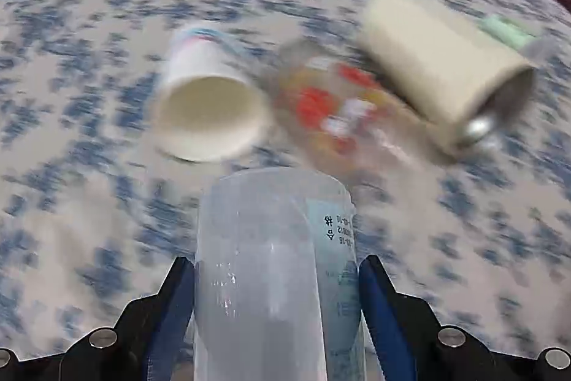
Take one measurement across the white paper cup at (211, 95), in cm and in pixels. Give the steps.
Real size: about 6.8 cm
Opposite edges: (160, 81), (269, 112)
Size in the image = sqrt((269 - 160)^2 + (112 - 81)^2) = 113 px
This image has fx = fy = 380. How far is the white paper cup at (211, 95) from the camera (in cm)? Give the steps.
Depth = focal length * real size / size in the image = 380 * 6.8 / 113 = 22.9 cm
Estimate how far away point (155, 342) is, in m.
0.080
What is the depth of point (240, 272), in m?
0.101
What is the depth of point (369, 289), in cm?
10.5
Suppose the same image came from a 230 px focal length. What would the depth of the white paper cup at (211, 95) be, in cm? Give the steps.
Depth = focal length * real size / size in the image = 230 * 6.8 / 113 = 13.8 cm
